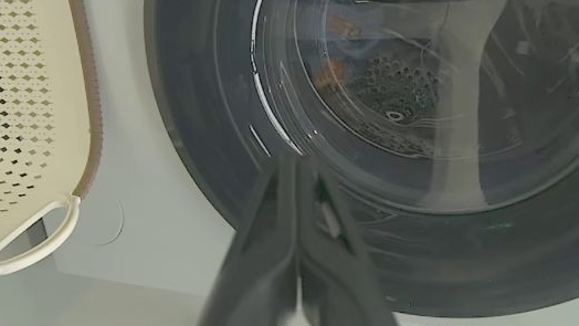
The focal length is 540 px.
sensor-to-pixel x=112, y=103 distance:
0.495 metres
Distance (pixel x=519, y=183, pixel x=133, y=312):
0.649 metres
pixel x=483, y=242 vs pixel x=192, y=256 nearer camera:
pixel x=483, y=242
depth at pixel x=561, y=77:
0.400 metres
